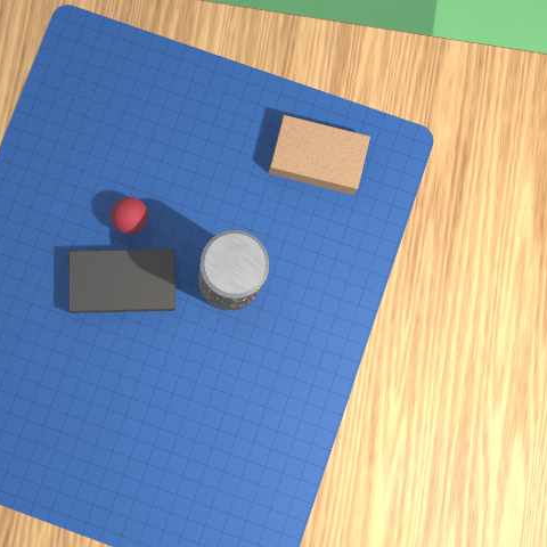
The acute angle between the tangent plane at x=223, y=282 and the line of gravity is 90 deg.
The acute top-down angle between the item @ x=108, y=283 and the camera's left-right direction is 2 deg.
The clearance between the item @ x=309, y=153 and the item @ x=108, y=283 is 13 cm.
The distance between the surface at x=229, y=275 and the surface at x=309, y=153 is 19 cm.
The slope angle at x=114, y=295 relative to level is 0 deg.
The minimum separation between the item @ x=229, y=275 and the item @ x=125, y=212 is 7 cm.
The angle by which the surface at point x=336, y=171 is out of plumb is 90 deg.
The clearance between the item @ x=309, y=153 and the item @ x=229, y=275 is 9 cm.
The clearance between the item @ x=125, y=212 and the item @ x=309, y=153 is 14 cm.
